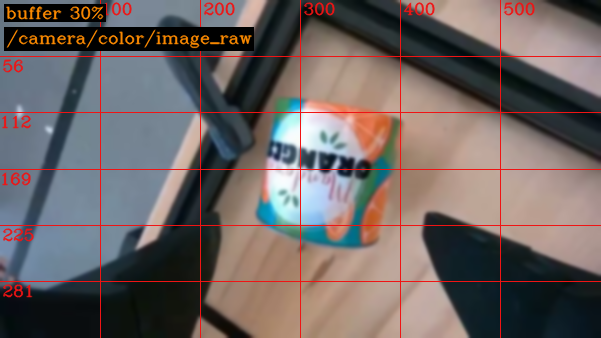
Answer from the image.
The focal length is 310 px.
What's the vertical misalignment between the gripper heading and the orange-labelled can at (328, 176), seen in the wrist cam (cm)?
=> up: 0.8 cm
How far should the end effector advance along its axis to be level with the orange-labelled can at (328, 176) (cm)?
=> 2.4 cm
